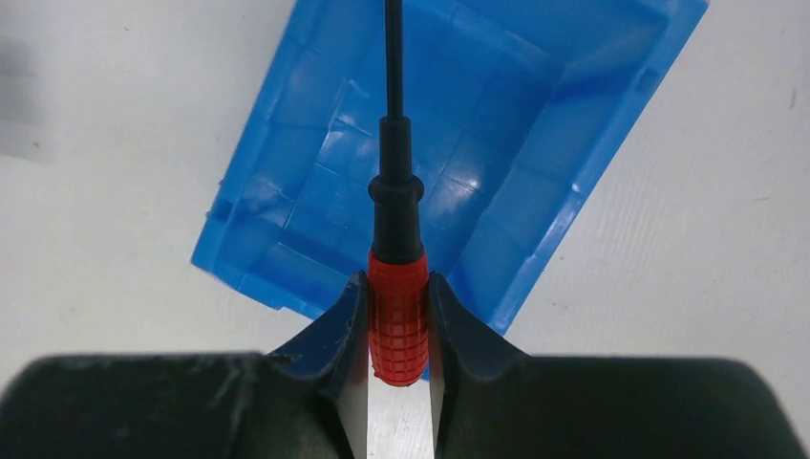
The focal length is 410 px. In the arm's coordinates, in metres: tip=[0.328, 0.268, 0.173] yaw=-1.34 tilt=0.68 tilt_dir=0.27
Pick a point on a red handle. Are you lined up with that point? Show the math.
Red handle: pixel (397, 282)
Where the gripper would land if lowered vertically: (402, 282)
Offset right in the image ≈ 0.000 m
Offset up in the image ≈ 0.007 m
Image right, in the arm's axes = (cos(yaw), sin(yaw)) = (cos(-1.34), sin(-1.34)) = (0.229, -0.973)
Image up, in the arm's axes = (-sin(yaw), cos(yaw)) = (0.973, 0.229)
Move = offset right × image right + offset up × image up = 0.000 × (0.229, -0.973) + 0.007 × (0.973, 0.229) = (0.007, 0.002) m
Goal = tip + move = (0.328, 0.268) + (0.007, 0.002) = (0.335, 0.270) m
Distance to move = √(0.007² + 0.002²) = 0.007 m
Lined up (within 0.02 m)? 0.007 < 0.02, so yes
